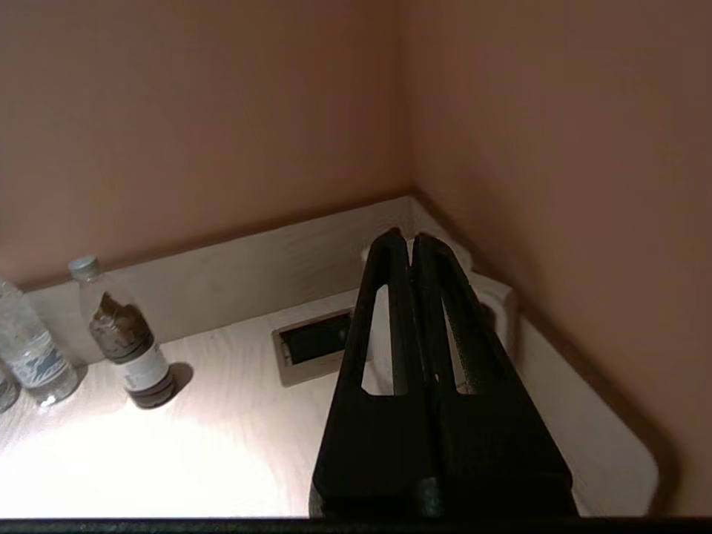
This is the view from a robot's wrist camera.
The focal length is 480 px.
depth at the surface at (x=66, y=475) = 608 mm
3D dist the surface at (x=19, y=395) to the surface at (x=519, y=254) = 753 mm
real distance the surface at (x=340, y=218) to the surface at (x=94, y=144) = 348 mm
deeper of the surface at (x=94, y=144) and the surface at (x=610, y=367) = the surface at (x=94, y=144)
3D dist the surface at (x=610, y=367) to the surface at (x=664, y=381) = 59 mm
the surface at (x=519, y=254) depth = 509 mm
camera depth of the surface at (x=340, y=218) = 759 mm
